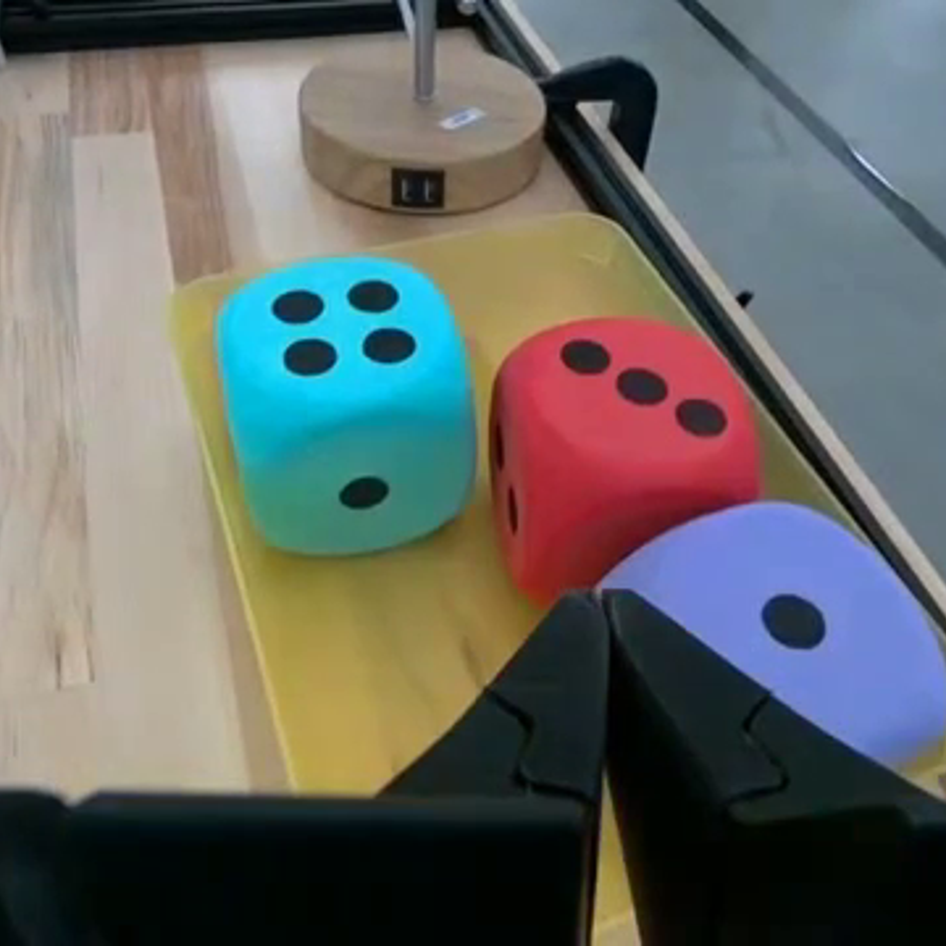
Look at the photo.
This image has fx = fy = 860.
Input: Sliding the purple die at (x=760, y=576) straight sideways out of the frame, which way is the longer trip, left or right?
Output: Left
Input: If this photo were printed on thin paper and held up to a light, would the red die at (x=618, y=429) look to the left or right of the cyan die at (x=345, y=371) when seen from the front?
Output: Right
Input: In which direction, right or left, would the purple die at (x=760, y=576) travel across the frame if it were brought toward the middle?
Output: Left
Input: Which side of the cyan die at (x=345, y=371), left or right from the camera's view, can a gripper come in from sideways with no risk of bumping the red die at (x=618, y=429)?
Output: Left
